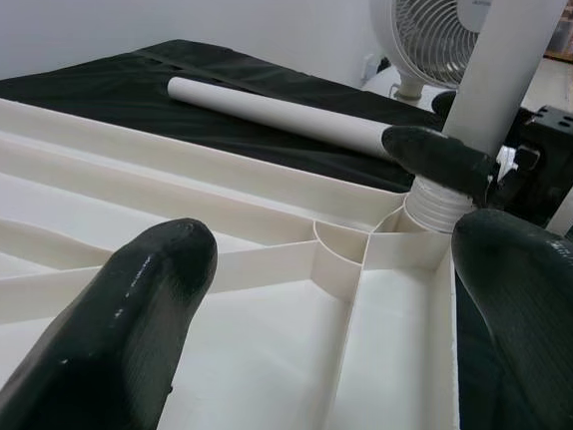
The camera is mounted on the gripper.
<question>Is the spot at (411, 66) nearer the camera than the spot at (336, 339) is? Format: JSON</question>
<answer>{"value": false}</answer>
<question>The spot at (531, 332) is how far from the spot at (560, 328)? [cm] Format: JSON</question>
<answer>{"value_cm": 0.7}</answer>
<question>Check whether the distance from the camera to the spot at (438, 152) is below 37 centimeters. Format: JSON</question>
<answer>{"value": true}</answer>
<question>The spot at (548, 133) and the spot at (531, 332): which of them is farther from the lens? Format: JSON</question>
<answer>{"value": "spot at (548, 133)"}</answer>
